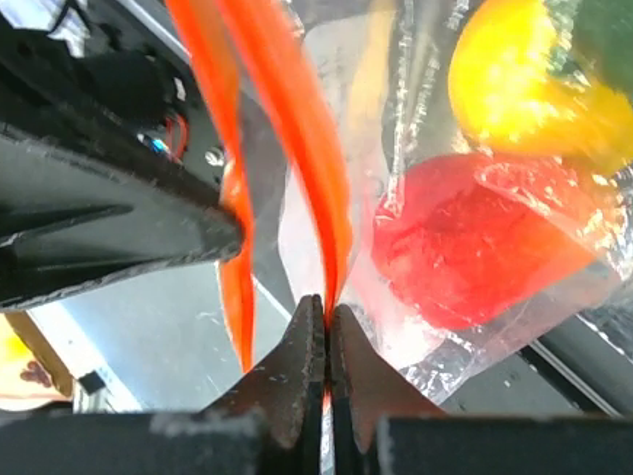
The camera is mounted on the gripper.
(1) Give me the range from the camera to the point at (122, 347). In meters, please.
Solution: About 0.674 m from the camera.
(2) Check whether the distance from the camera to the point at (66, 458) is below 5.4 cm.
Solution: Yes
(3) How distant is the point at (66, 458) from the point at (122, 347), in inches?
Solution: Around 27.0 in, point to point.
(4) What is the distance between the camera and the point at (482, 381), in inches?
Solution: Close to 13.4 in.
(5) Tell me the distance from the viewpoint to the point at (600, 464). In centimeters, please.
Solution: 3.1 cm from the camera.
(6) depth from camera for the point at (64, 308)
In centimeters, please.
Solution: 75.7 cm or so.
